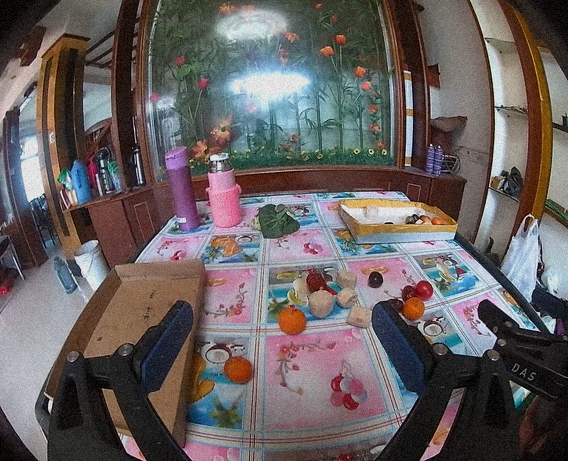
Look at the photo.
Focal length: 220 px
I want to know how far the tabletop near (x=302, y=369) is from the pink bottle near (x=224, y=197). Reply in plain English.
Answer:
I get 0.426 m.
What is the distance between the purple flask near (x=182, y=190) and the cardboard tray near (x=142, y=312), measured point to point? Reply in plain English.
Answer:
I'd say 0.336 m.
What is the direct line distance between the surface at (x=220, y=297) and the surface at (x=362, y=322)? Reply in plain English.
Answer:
Looks like 0.217 m.
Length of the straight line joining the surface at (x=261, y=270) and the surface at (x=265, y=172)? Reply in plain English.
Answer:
roughly 1.058 m
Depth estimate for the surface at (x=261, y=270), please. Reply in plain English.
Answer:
0.389 m, roughly.
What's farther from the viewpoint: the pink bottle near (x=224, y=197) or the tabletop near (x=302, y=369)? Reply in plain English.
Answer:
The farther one is the pink bottle.
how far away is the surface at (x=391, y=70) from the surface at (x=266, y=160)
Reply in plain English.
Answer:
approx 1.170 m
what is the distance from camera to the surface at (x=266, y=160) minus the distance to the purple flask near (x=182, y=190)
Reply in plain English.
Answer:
Around 0.870 m deeper.
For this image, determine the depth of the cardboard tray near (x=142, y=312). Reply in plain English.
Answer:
Depth: 0.285 m.
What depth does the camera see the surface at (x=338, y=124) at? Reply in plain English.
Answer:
Approximately 1.319 m.
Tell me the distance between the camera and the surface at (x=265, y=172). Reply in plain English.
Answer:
Around 1.333 m.
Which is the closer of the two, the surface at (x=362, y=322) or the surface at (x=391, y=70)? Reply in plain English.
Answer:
Going with the surface at (x=362, y=322).
